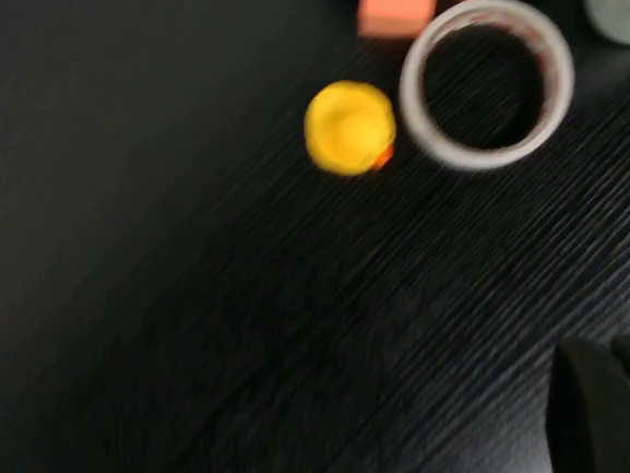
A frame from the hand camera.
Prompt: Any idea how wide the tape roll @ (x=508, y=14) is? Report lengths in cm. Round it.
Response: 10 cm

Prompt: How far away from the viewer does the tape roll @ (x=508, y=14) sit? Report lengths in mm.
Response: 392 mm

